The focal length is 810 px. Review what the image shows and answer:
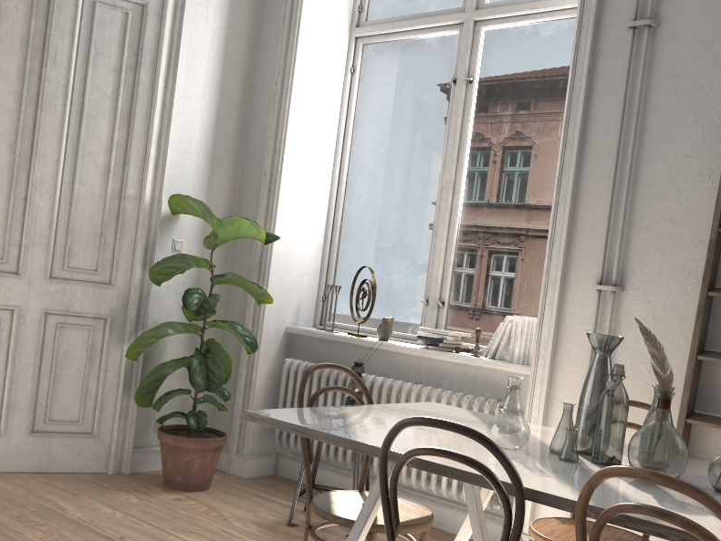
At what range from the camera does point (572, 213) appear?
3.74 metres

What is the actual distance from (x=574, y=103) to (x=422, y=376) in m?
1.65

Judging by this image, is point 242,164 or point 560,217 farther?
point 242,164

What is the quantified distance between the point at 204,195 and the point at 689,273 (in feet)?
9.25

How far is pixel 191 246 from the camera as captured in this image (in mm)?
4884

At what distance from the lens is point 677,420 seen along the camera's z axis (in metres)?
3.25

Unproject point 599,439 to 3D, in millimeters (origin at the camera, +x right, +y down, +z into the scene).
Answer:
(711, 503, 2408)

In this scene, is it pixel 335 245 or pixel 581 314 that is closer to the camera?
pixel 581 314

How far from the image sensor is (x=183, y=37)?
4.73 m

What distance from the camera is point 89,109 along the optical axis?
4465mm

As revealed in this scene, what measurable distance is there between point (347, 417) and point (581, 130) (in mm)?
1863

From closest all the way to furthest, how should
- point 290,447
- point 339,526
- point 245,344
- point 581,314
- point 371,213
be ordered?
point 581,314 < point 339,526 < point 245,344 < point 290,447 < point 371,213

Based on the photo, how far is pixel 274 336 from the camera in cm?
498

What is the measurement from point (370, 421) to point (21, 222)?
8.48 ft

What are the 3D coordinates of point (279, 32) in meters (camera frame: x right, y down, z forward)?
(-0.50, -1.47, 5.06)

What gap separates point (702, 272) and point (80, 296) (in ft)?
10.3

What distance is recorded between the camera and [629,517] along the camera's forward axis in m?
1.79

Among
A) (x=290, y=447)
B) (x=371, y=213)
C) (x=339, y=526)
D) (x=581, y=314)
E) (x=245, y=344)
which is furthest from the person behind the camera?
(x=371, y=213)

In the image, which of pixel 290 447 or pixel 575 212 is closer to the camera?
pixel 575 212

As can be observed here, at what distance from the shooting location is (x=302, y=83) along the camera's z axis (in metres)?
5.01

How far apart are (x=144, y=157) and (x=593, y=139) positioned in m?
2.44

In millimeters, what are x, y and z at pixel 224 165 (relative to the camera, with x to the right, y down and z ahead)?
(-848, -650, 5040)

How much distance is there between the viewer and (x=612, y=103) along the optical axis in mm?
3684
